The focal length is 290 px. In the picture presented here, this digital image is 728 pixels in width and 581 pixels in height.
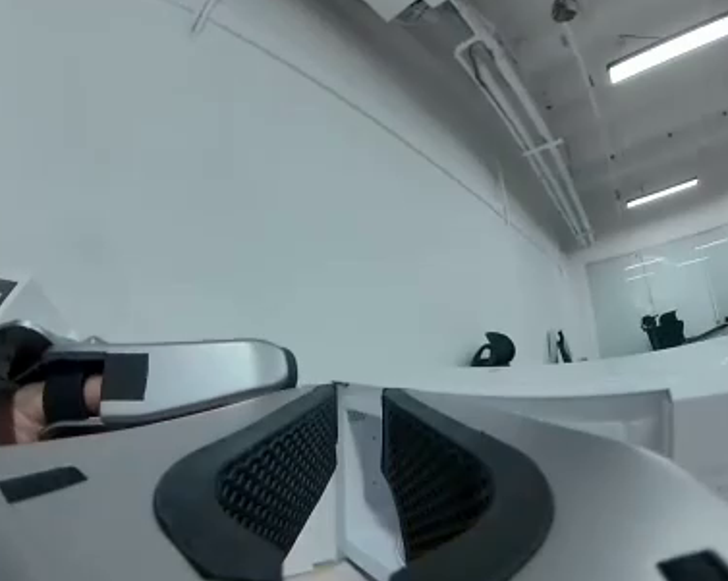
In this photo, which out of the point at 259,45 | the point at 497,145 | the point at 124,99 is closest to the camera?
the point at 124,99

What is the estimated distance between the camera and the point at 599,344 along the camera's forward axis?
14.472 ft

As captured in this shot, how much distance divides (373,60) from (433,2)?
0.506 m

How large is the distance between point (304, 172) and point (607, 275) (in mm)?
5875

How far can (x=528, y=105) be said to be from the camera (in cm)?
186.5

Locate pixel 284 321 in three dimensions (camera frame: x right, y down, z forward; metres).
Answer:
(-0.225, 0.091, 0.828)

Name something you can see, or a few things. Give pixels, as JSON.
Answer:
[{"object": "microwave", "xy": [703, 383]}]

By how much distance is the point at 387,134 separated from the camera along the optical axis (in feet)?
4.486

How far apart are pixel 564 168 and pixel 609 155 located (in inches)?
72.30

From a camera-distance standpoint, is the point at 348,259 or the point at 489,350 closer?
the point at 348,259

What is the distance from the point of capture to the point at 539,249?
323.9 centimetres

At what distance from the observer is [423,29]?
67.20 inches

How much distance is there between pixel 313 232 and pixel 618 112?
4.269 metres

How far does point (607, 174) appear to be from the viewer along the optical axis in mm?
3915

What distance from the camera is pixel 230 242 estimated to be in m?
0.738

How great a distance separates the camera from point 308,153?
3.191ft

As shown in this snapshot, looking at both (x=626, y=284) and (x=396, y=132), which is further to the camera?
(x=626, y=284)

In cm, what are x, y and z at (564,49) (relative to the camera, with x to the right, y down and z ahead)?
(203.6, -228.7, 195.9)
